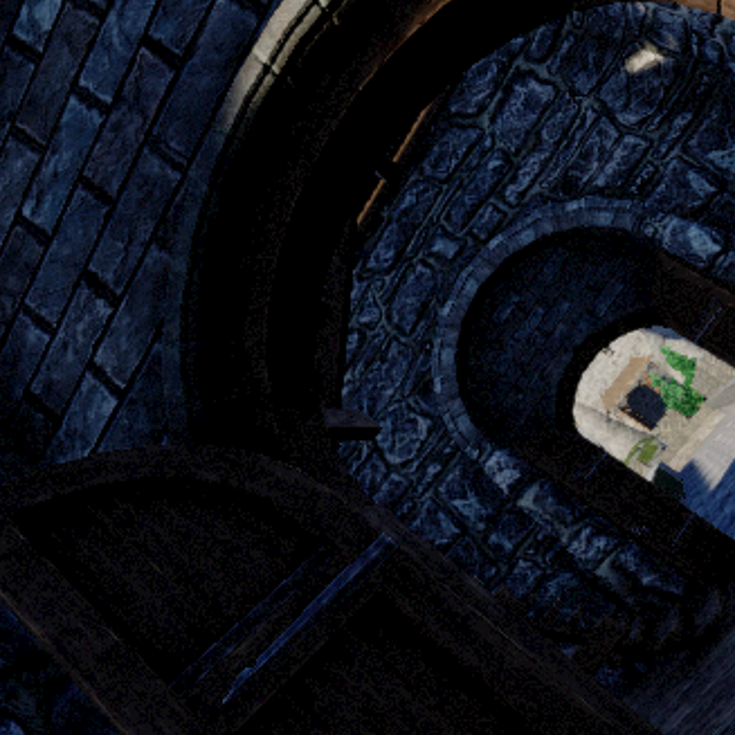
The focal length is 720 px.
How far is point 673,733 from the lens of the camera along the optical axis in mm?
5366

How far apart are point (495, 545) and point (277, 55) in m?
7.48

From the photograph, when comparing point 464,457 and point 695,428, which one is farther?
point 695,428

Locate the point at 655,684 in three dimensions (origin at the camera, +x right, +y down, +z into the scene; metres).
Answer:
(2.89, 3.23, 7.06)

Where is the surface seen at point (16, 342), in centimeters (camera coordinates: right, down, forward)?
(-124, -7, 251)

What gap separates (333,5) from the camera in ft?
6.67

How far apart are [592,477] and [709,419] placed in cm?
2975

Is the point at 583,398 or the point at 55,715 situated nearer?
the point at 55,715

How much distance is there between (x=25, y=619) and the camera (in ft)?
5.12

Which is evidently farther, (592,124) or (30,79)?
(592,124)

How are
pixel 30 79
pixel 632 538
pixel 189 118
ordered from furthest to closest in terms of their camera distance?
pixel 632 538 > pixel 30 79 > pixel 189 118

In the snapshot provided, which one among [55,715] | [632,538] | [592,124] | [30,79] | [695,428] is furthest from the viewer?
[695,428]

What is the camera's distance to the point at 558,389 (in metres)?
8.83

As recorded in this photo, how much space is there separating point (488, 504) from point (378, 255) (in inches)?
137

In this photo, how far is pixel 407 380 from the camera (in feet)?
30.4

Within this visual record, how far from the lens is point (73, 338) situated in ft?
7.90

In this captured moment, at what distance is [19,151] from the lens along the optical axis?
256cm

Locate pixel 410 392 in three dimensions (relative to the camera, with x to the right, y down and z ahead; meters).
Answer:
(0.52, 0.38, 9.23)

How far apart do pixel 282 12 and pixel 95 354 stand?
1.16 meters

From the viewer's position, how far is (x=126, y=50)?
94.3 inches

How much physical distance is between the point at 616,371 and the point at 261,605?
228 ft

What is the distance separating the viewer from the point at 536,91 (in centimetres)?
897

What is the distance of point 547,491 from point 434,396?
1786mm
